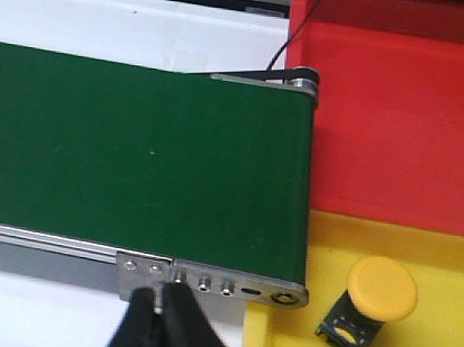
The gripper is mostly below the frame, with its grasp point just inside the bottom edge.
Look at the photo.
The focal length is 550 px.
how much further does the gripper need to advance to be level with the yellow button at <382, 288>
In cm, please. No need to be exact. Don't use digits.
Seventeen centimetres
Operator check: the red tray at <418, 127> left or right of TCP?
Right
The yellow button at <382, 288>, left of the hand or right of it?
Right
